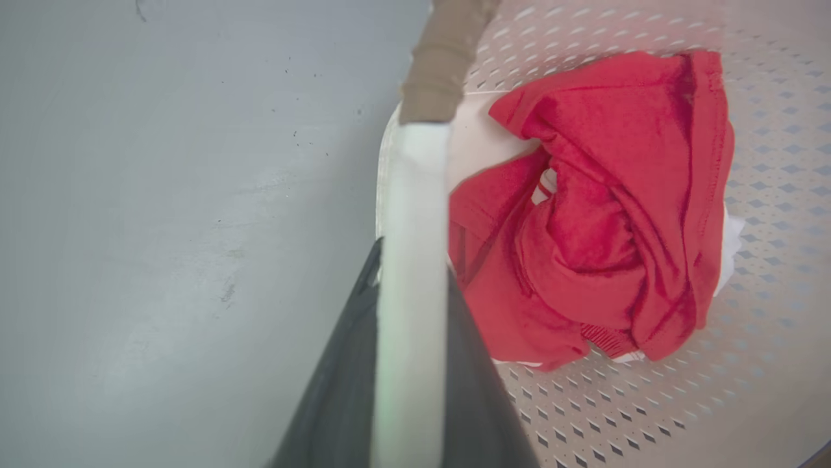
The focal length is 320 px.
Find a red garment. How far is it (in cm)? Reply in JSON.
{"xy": [589, 265], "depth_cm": 20.1}
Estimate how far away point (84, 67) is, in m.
0.27
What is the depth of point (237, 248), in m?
0.32
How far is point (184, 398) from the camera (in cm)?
32.6
